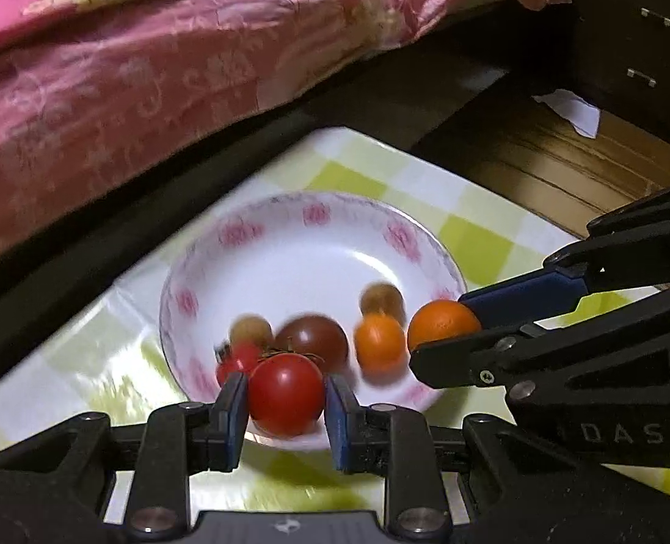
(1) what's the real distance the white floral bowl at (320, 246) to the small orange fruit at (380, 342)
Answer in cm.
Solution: Approximately 9.8 centimetres
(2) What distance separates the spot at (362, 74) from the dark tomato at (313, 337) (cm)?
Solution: Approximately 32.2 centimetres
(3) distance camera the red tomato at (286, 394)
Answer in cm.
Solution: Approximately 14.1 centimetres
